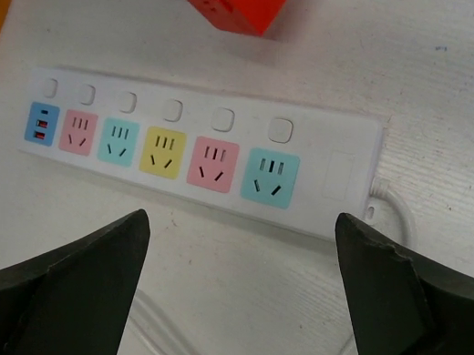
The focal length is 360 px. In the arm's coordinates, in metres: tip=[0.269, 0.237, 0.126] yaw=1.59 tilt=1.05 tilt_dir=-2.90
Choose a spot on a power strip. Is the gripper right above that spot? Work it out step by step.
Power strip: at (285, 165)
Spot straight below the gripper: (290, 223)
Offset right in the picture ≈ -0.003 m
Offset up in the picture ≈ 0.037 m
Picture right, in the arm's axes = (cos(yaw), sin(yaw)) = (cos(1.59), sin(1.59)) = (-0.019, 1.000)
Picture up, in the arm's axes = (-sin(yaw), cos(yaw)) = (-1.000, -0.019)
Move = offset right × picture right + offset up × picture up = -0.003 × (-0.019, 1.000) + 0.037 × (-1.000, -0.019) = (-0.037, -0.004) m
Goal = tip + move = (0.269, 0.237) + (-0.037, -0.004) = (0.232, 0.233) m
Length of the move = √((-0.037)² + (-0.004)²) = 0.037 m
Lined up (within 0.02 m)? 0.037 ≥ 0.02, so no
